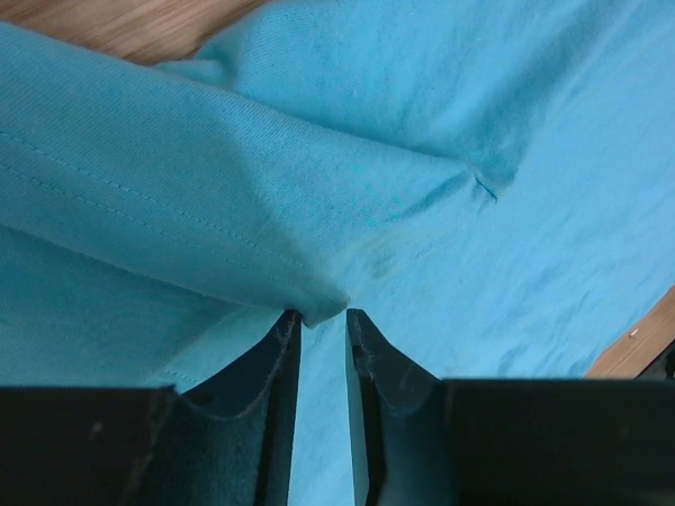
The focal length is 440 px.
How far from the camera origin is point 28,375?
4.53 inches

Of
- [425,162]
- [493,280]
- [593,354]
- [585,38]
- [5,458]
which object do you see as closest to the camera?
[5,458]

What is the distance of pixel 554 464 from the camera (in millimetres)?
30

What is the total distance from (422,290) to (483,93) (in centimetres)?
8.2

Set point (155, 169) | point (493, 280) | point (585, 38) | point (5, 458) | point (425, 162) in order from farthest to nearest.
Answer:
point (493, 280) → point (585, 38) → point (425, 162) → point (155, 169) → point (5, 458)

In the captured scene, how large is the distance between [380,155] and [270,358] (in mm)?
72

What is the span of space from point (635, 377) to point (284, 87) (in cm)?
48.5

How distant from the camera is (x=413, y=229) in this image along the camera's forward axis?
159mm

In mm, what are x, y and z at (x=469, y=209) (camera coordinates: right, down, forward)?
(52, -17, 176)

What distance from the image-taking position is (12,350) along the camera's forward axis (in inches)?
4.34

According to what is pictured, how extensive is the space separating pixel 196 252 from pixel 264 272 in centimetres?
2.3

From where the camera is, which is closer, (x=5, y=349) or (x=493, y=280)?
(x=5, y=349)

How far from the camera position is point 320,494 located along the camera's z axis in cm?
22.7

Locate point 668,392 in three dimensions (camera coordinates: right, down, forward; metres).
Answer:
(0.026, 0.011, 0.034)

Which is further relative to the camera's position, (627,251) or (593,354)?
(593,354)

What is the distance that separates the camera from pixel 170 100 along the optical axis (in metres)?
0.10

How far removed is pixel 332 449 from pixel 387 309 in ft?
0.27

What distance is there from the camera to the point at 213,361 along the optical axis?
0.481 ft

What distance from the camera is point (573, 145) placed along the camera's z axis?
21.1cm

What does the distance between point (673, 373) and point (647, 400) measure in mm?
568

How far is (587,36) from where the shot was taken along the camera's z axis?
0.559 ft

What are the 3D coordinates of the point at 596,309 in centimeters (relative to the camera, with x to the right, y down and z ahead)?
(18.3, 4.0, 31.0)

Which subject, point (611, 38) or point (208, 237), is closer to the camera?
point (208, 237)
